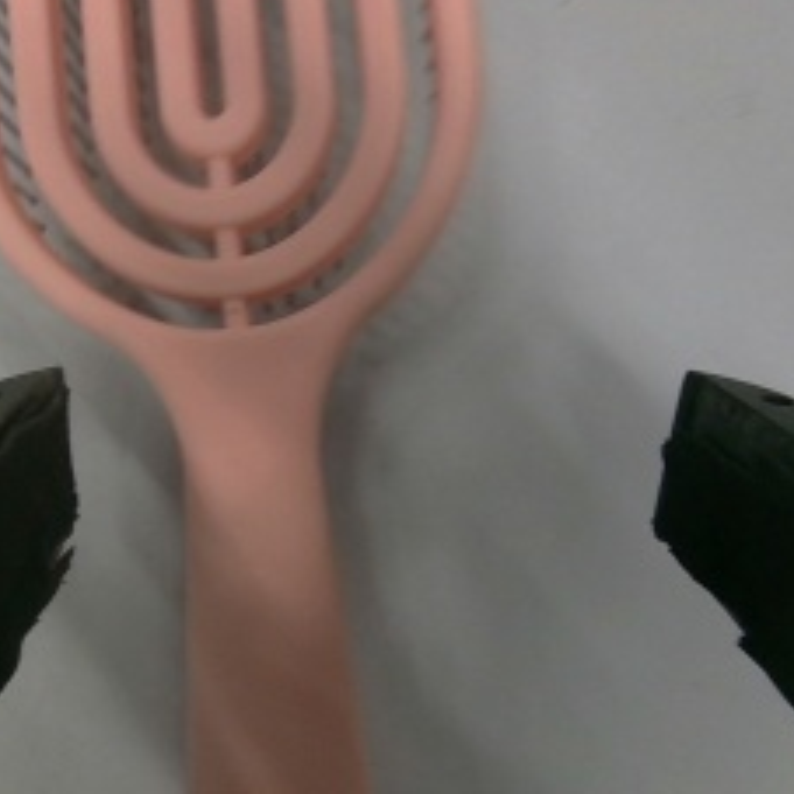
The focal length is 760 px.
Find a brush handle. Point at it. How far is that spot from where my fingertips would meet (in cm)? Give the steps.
Where the fingertips would meet: pixel (349, 417), depth: about 11.2 cm
Brush handle: pixel (271, 687), depth: about 10.2 cm
Forward = object depth - fingertip depth = 10.2 - 11.2 = -1.0 cm
Right of the fingertips: about -1.1 cm
Down from the fingertips: about 3.6 cm
Straight-line distance = sqrt(forward^2 + right^2 + down^2) = sqrt((-1.0)^2 + (-1.1)^2 + 3.6^2) = 3.9 cm
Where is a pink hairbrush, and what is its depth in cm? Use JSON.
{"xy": [215, 225], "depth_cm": 10.5}
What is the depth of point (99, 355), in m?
0.128
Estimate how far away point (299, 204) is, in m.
0.107
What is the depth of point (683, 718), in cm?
13.4
